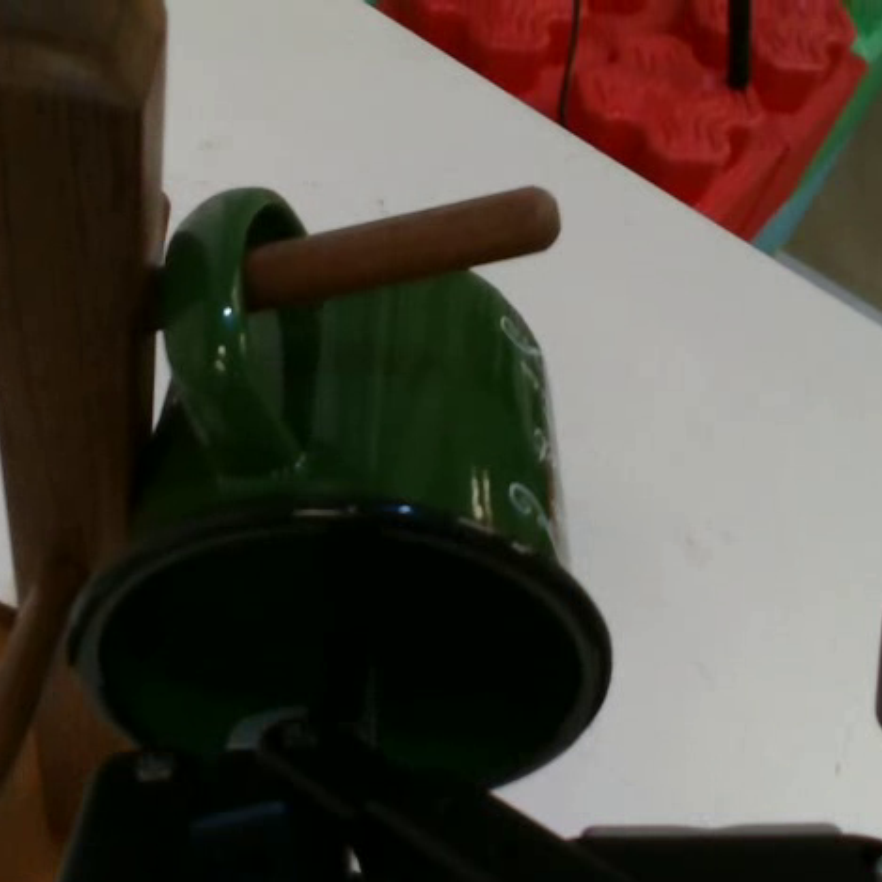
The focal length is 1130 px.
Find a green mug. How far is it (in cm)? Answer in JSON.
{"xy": [399, 471], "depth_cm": 17.1}
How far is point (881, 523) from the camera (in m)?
0.538
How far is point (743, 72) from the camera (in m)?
0.802
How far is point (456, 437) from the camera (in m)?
0.180
